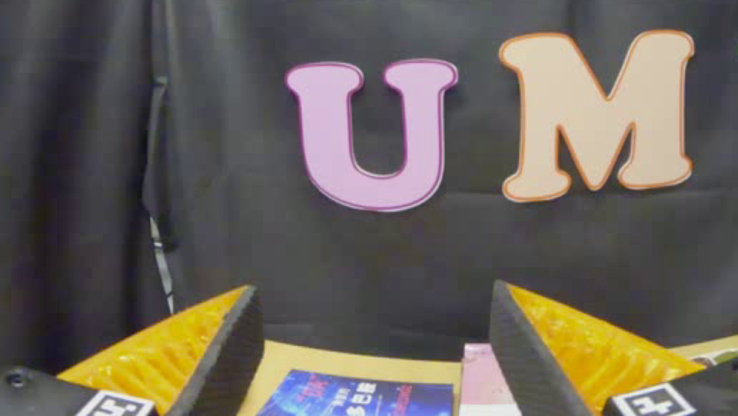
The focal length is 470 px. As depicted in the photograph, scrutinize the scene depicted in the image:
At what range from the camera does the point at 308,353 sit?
0.825 meters

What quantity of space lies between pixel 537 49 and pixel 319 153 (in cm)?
43.6

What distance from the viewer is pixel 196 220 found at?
3.067 feet

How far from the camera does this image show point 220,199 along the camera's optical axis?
3.018 ft

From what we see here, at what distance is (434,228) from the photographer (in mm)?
816

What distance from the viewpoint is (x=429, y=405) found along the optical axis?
609 millimetres

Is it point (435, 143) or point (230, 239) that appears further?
point (230, 239)

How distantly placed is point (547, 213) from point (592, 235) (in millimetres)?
95

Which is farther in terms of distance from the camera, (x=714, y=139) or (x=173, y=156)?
(x=173, y=156)

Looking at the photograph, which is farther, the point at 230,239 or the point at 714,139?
the point at 230,239

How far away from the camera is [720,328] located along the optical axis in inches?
27.49

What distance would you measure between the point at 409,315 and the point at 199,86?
25.75 inches

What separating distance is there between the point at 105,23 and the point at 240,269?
634 mm

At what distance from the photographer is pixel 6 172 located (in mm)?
651

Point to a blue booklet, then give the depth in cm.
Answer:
[356,409], 60.5 cm

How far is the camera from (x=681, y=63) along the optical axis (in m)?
0.633

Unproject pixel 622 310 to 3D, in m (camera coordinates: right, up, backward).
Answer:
(0.454, -0.241, -0.760)

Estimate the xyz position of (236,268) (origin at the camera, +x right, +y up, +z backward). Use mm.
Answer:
(-272, -151, -948)
